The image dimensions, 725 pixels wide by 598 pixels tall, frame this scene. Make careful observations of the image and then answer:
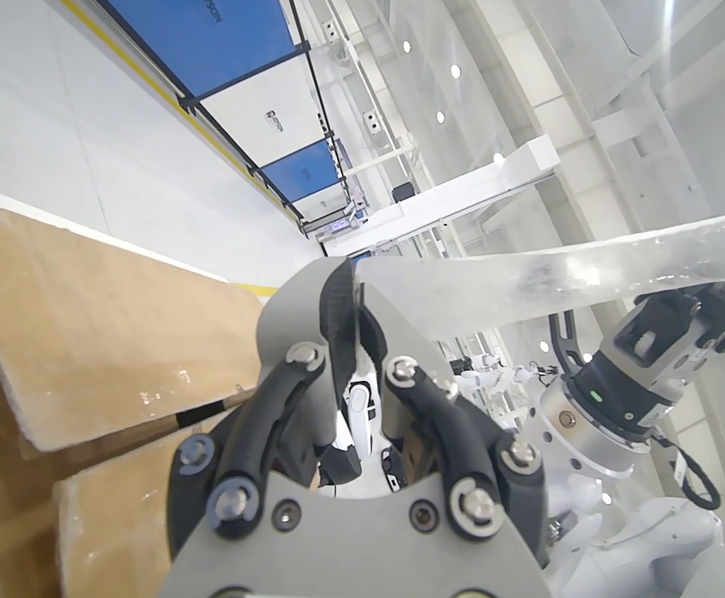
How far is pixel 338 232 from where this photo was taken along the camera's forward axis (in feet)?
22.493

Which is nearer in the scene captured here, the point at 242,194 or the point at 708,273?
the point at 708,273

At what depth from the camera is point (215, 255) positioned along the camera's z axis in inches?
84.42

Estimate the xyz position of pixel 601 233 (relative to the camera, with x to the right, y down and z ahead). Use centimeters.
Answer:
(435.4, -118.9, 588.2)

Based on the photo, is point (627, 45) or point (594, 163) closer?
point (627, 45)

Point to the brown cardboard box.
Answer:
[80, 306]

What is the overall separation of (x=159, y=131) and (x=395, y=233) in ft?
17.300

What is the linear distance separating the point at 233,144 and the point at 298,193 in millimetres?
1684

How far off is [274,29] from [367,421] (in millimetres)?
2845

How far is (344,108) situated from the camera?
6441mm

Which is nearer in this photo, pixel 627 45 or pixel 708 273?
pixel 708 273

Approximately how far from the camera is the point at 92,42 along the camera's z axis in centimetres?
154.7

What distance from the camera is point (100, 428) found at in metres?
0.122

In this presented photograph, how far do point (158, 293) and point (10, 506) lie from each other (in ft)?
0.456

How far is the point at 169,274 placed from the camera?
24.7 cm

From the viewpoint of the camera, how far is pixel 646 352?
19.8cm

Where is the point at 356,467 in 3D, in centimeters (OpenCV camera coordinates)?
(-3.9, 111.0, 217.7)

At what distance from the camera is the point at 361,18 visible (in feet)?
22.587
